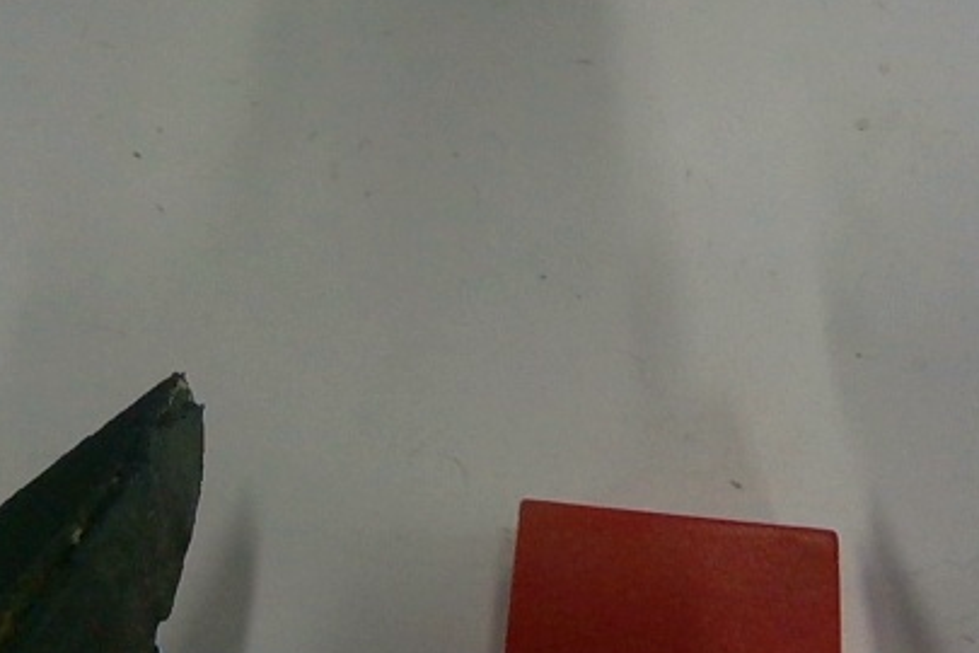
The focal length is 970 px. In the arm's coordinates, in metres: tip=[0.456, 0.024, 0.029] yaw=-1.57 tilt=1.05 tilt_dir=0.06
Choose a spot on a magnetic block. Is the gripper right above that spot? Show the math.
Magnetic block: pixel (670, 625)
Going straight down, the gripper lands at: (610, 510)
Error right in the picture: about 0.006 m
Error up in the picture: about -0.018 m
Picture right, in the arm's axes = (cos(yaw), sin(yaw)) = (cos(-1.57), sin(-1.57)) = (0.001, -1.000)
Picture up, in the arm's axes = (-sin(yaw), cos(yaw)) = (1.000, 0.001)
Move = error right * picture right + error up * picture up = 0.006 * (0.001, -1.000) + (-0.018) * (1.000, 0.001) = (-0.018, -0.006) m
Goal = tip + move = (0.456, 0.024) + (-0.018, -0.006) = (0.438, 0.018) m
Length of the move = sqrt((-0.018)^2 + (-0.006)^2) = 0.019 m
Lined up (within 0.02 m)? 0.019 < 0.02, so yes
